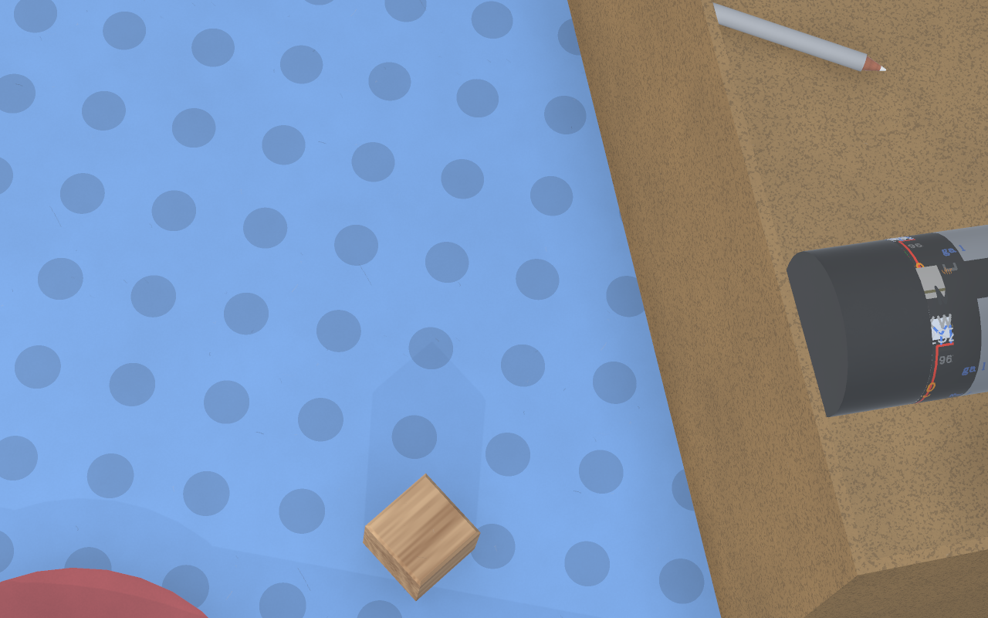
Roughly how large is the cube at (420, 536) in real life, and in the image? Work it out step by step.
Actual span ≈ 4.4 cm
Edges: (386, 567), (455, 505)
Apparent span = √((455 - 386)² + (567 - 505)²) = 93 px
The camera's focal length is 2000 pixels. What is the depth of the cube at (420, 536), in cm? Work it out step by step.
Depth = focal length · actual span / apparent span = 2000 · 4.4 / 93 = 94.6 cm
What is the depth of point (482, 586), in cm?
94.4
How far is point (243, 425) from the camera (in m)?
0.960
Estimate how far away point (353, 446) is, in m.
0.961
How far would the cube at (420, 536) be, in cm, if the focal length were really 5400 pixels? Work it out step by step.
Depth = focal length · actual span / apparent span = 5400 · 4.4 / 93 = 255.5 cm
